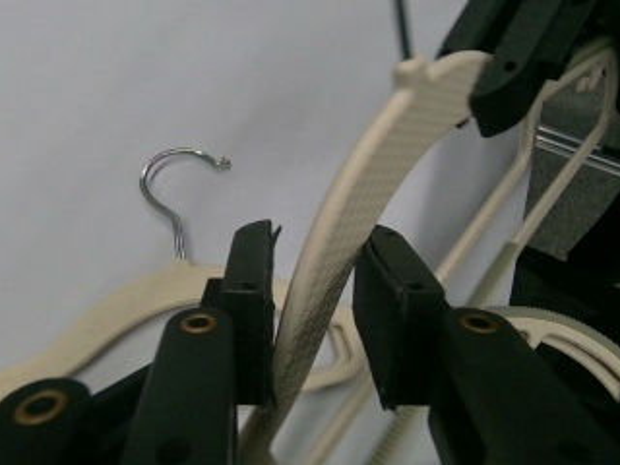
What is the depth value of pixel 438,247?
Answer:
Roughly 24.9 centimeters.
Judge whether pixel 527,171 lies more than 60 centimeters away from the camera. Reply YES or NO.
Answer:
NO.
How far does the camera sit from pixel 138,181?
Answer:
Roughly 24.3 centimeters.
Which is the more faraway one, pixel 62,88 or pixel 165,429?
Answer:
Pixel 62,88.
